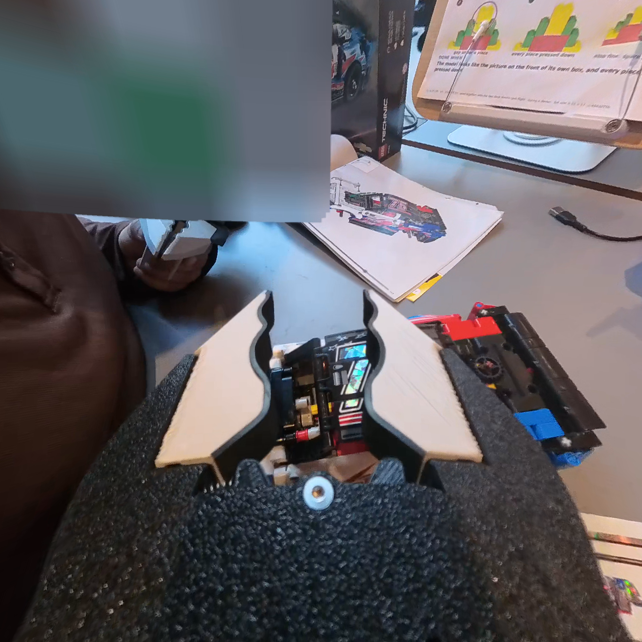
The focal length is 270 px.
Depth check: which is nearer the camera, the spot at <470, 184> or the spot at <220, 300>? The spot at <220, 300>.
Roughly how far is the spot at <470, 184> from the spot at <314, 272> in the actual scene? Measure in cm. 27.6 cm.
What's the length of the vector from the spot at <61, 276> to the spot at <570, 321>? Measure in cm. 44.9 cm.
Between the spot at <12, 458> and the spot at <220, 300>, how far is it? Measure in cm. 20.9 cm.
